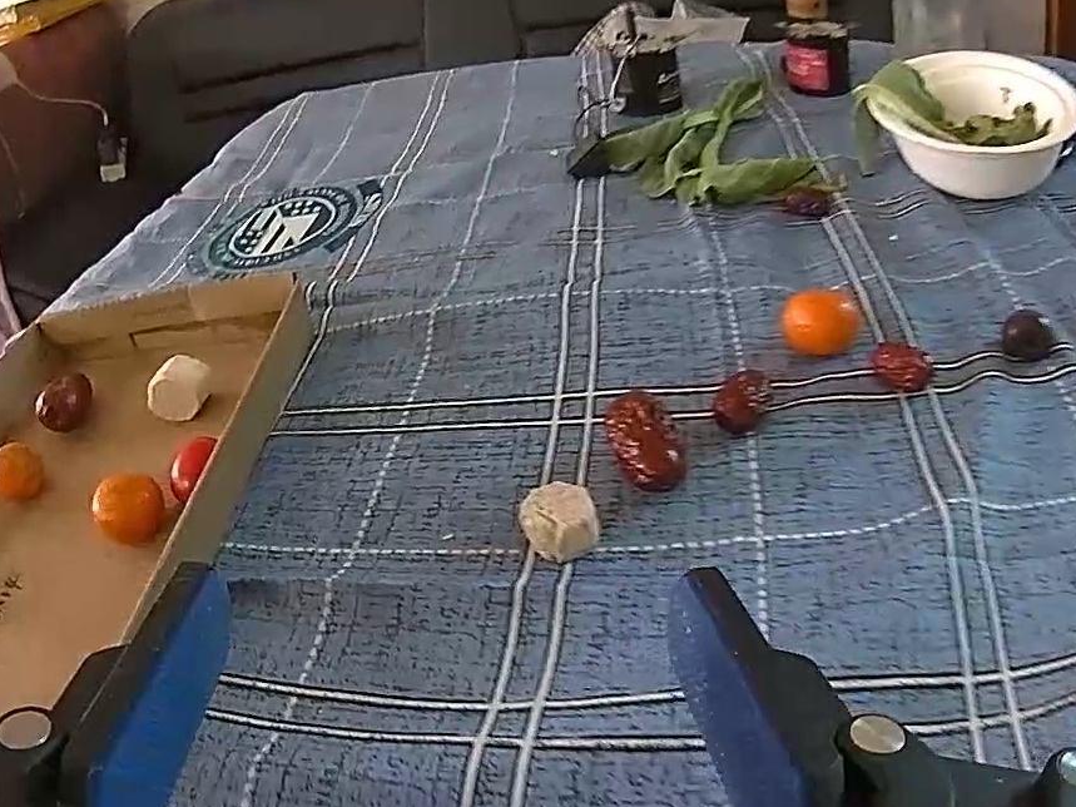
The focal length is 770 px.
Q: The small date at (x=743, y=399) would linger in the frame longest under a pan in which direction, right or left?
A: Right.
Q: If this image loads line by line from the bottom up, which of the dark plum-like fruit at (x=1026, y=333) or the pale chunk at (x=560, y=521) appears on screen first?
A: The pale chunk.
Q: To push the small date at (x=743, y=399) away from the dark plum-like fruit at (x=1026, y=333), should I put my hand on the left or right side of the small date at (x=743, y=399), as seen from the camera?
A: Right.
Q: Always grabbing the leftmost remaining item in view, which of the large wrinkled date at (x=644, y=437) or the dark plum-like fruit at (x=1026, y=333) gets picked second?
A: The dark plum-like fruit.
